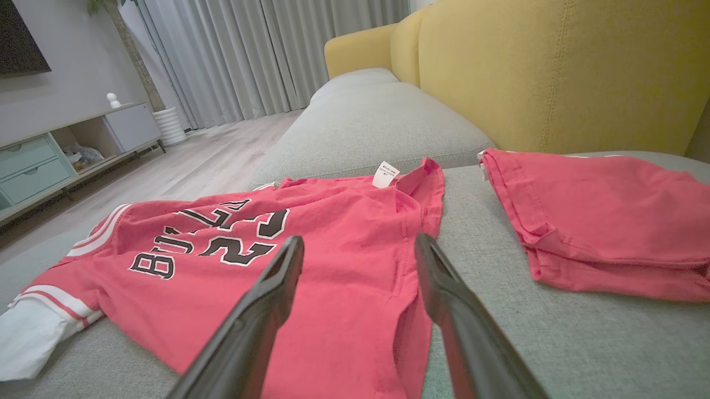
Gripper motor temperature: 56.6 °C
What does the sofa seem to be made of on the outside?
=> It seems to be covered in woven fabric.
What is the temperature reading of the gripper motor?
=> The gripper motor temperature reads 56.6 °C.
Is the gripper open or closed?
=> The gripper is open, with a gap between its two fingers.
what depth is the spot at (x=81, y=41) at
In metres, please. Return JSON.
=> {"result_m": 2.246}
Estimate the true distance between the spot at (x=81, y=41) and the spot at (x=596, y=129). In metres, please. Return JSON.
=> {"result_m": 3.629}
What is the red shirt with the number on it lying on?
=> On the grey sofa seat
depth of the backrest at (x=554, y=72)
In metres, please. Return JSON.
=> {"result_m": 0.431}
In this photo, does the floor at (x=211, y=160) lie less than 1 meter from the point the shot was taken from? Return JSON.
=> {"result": false}
